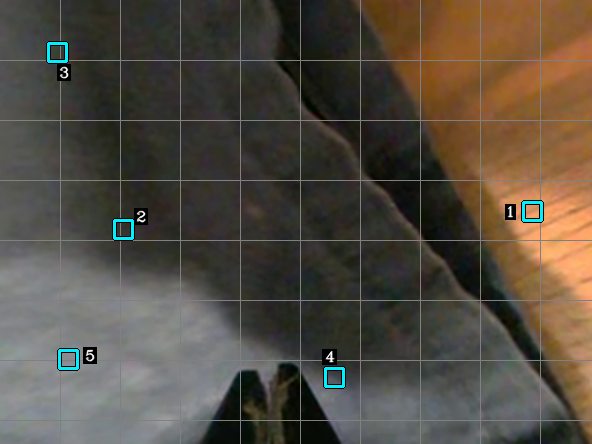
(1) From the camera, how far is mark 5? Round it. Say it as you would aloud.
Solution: Eleven centimetres
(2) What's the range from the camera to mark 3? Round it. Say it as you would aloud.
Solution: Ten centimetres
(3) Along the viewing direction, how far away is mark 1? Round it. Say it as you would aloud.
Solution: Eleven centimetres
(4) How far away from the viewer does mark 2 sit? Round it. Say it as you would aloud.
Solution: Eleven centimetres
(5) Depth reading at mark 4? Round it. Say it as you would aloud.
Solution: Eleven centimetres
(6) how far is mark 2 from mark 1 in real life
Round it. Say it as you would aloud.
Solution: Seven centimetres
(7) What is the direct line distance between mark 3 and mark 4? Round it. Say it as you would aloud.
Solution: Eight centimetres
